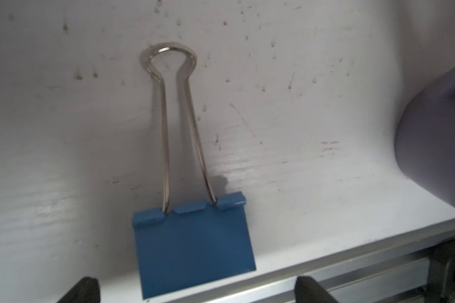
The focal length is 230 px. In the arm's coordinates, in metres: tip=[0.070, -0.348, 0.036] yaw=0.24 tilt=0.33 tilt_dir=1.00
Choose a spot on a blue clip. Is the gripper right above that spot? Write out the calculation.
Blue clip: at (193, 249)
Where the gripper would land: (193, 272)
Offset right in the image ≈ 0.000 m
Offset up in the image ≈ 0.009 m
Image right, in the arm's axes = (cos(yaw), sin(yaw)) = (cos(0.24), sin(0.24)) = (0.971, 0.238)
Image up, in the arm's axes = (-sin(yaw), cos(yaw)) = (-0.238, 0.971)
Move = offset right · image right + offset up · image up = 0.000 · (0.971, 0.238) + 0.009 · (-0.238, 0.971) = (-0.002, 0.009) m
Goal = tip + move = (0.070, -0.348) + (-0.002, 0.009) = (0.068, -0.339) m
Length of the move = √((-0.002)² + 0.009²) = 0.009 m
Lined up (within 0.02 m)? 0.009 < 0.02, so yes
